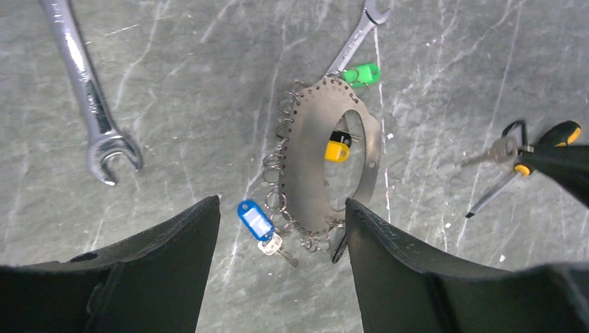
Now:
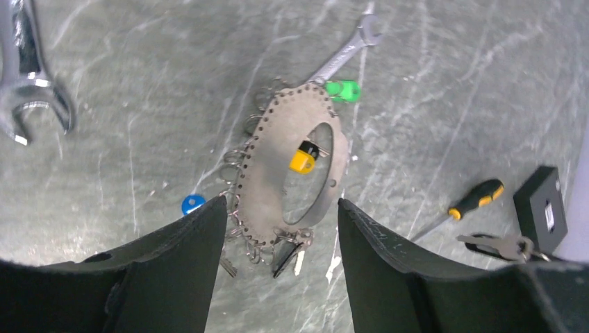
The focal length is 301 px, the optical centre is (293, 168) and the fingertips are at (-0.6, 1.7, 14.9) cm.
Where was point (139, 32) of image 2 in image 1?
[172, 77]
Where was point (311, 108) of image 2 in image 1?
[333, 100]
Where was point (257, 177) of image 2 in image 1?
[297, 174]
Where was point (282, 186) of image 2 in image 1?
[323, 178]
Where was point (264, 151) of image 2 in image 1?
[297, 150]
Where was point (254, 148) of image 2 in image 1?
[287, 148]
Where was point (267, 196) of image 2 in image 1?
[311, 189]
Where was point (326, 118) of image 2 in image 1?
[350, 106]
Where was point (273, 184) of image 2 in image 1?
[313, 177]
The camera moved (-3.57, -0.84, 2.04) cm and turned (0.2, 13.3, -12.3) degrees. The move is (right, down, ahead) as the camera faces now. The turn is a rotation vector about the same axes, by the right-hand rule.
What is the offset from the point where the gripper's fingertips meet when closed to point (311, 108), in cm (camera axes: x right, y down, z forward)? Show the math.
In image 1: (333, 100)
Lens distortion: small
With the camera's turn undone = (333, 100) rotated by (-0.2, -13.3, 12.3) degrees = (277, 104)
Parallax in x = 277 - 311 = -34 px
Pixels from centre = 277 - 293 = -16 px
Depth = (focal length * move right - pixels from centre * move ahead) / parallax = (301 * (-3.57) - (-16) * 2.04) / (-34) = (-1074.57 - (-32.64)) / (-34) = -1041.93 / (-34) = 30.6 cm
Right of the camera = (x - centre x) * depth / focal length = (311 - 293) * 30.6 / 301 = 1.8 cm
Down from the camera = (y - centre y) * depth / focal length = (108 - 168) * 30.6 / 301 = -6.1 cm
From the fingertips = (right, down, depth) - fingertips = (1.8, -6.1, 30.6) - (-0.6, 1.7, 14.9) = (2.4, -7.8, 15.7) cm
Between the fingers? no
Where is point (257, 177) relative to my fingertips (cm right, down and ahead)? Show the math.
In image 1: (297, 174)
Lens distortion: small
With the camera's turn undone = (297, 174) rotated by (-0.2, -13.3, 12.3) degrees = (225, 168)
Parallax in x = 225 - 257 = -32 px
Pixels from centre = 225 - 293 = -68 px
Depth = (focal length * move right - pixels from centre * move ahead) / parallax = (301 * (-3.57) - (-68) * 2.04) / (-32) = (-1074.57 - (-138.72)) / (-32) = -935.85 / (-32) = 29.2 cm
Right of the camera = (x - centre x) * depth / focal length = (257 - 293) * 29.2 / 301 = -3.5 cm
Down from the camera = (y - centre y) * depth / focal length = (177 - 168) * 29.2 / 301 = 0.9 cm
From the fingertips = (right, down, depth) - fingertips = (-3.5, 0.9, 29.2) - (-0.6, 1.7, 14.9) = (-2.9, -0.8, 14.3) cm
Between the fingers? no
